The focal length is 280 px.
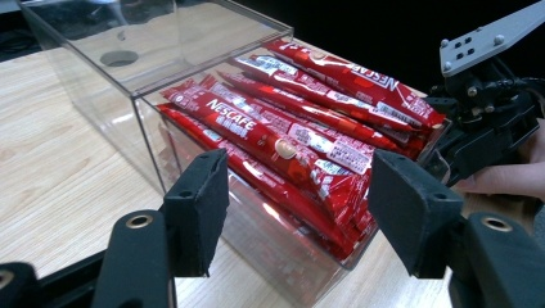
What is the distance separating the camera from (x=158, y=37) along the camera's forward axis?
0.343 meters

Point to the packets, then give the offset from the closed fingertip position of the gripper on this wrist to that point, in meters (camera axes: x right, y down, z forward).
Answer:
[283,140], offset (-0.004, -0.015, 0.036)

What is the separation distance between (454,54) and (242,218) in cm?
20.3

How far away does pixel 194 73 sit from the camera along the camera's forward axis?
0.194 m

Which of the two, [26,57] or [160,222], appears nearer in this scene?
[160,222]

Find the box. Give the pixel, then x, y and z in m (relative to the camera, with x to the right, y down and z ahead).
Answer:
(154, 121), at (-0.077, -0.022, 0.182)

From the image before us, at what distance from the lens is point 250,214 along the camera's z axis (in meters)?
0.166

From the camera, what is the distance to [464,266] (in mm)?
65

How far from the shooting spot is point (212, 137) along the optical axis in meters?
0.169

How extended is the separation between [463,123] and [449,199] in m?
0.198

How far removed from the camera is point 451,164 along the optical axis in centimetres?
21.7

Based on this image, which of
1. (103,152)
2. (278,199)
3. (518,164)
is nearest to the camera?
(278,199)

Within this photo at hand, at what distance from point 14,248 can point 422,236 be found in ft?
0.885

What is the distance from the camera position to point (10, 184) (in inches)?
9.48

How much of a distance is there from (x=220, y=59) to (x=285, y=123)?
0.073 metres

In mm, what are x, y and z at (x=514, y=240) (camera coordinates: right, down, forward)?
(51, 18, 58)

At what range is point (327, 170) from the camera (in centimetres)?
14.8

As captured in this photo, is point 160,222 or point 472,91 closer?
point 160,222

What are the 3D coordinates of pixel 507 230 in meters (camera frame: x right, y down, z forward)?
(0.052, 0.017, 0.062)
